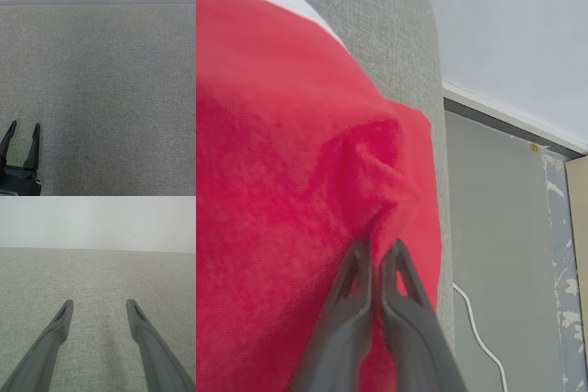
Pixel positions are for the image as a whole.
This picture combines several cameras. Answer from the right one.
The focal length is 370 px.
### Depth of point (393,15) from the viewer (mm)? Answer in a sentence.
The camera sees point (393,15) at a depth of 276mm.

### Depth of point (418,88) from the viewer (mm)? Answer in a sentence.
The camera sees point (418,88) at a depth of 267mm.

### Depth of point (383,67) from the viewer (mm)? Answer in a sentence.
The camera sees point (383,67) at a depth of 250mm.

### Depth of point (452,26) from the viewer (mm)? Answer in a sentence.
The camera sees point (452,26) at a depth of 518mm.

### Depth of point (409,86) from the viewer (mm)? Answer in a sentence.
The camera sees point (409,86) at a depth of 262mm.

